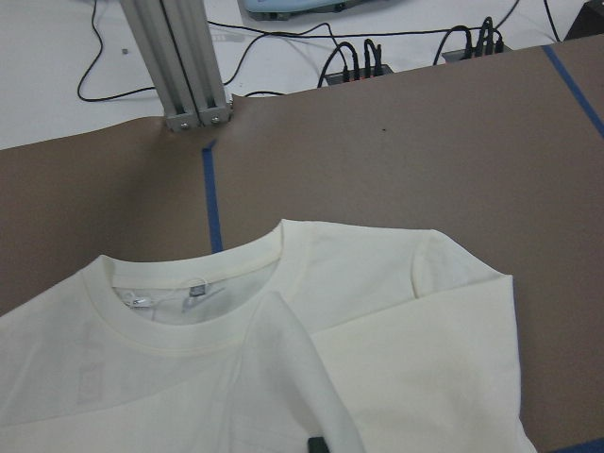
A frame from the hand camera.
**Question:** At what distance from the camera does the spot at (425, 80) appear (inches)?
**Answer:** The camera is 19.3 in from the spot at (425, 80).

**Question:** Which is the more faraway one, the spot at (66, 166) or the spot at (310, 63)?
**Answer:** The spot at (310, 63) lies farther out.

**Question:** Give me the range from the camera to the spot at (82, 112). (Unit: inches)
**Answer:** Around 25.3 in.

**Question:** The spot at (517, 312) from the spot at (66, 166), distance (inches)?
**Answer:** Just about 17.8 in.

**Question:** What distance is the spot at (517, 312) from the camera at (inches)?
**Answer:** That's 14.0 in.

